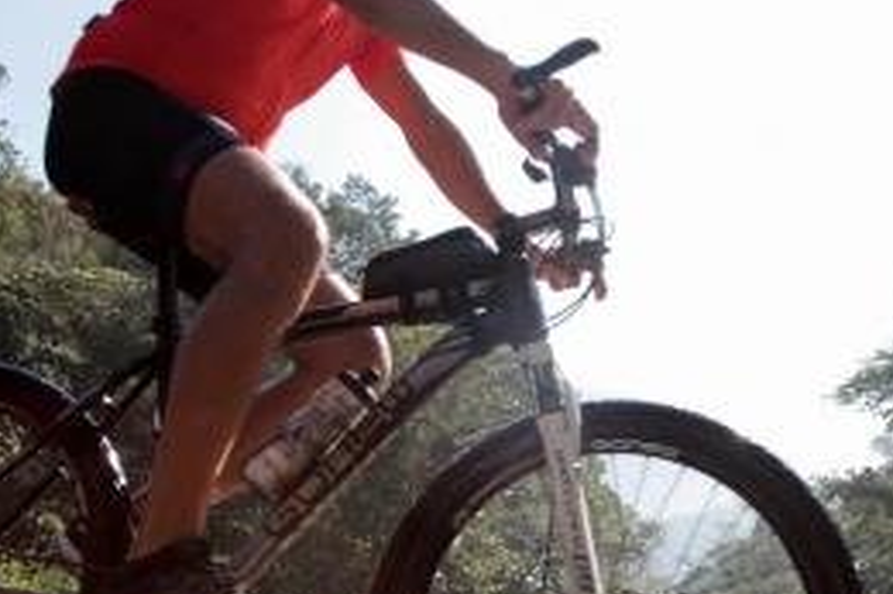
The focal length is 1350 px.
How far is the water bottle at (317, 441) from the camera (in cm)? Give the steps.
Endpoints: (254, 491), (373, 372)
Real span: about 34.8 cm
Apparent span = sqrt((373 - 254)^2 + (491 - 372)^2) = 168 px
Depth = focal length * real span / apparent span = 1350 * 34.8 / 168 = 279.6 cm
